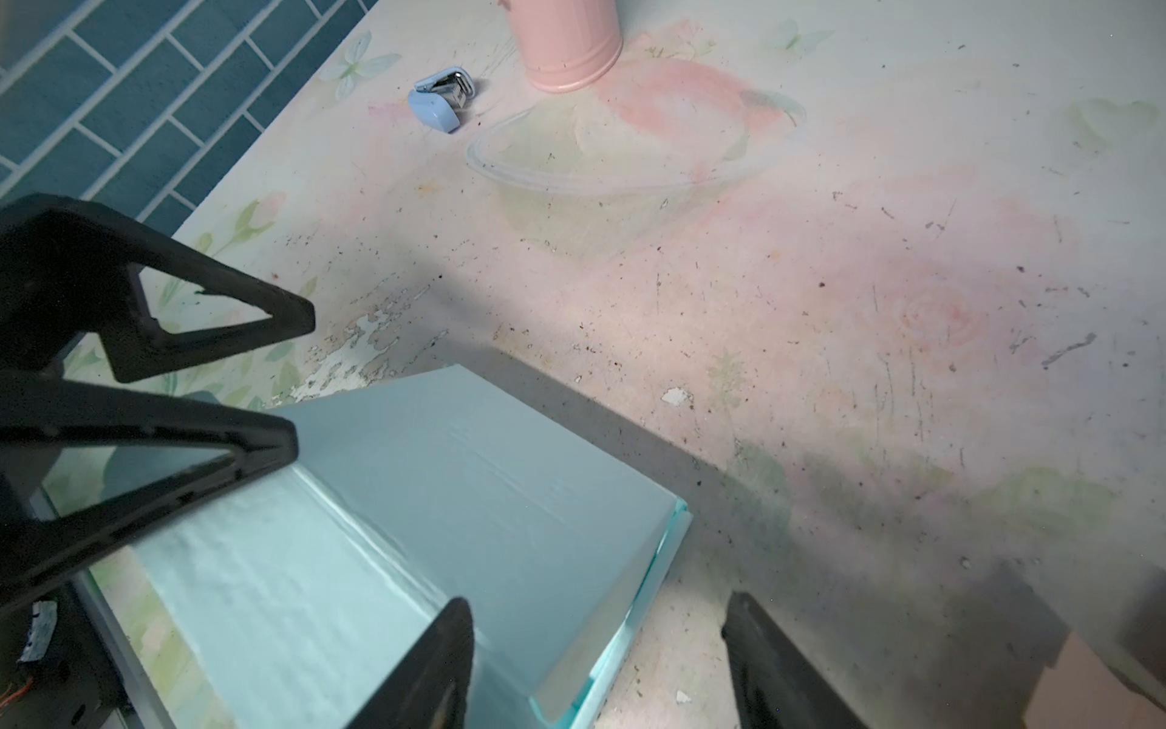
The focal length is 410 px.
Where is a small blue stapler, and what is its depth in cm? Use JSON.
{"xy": [439, 95], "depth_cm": 36.7}
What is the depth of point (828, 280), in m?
0.244
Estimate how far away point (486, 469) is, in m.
0.164
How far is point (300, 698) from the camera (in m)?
0.092
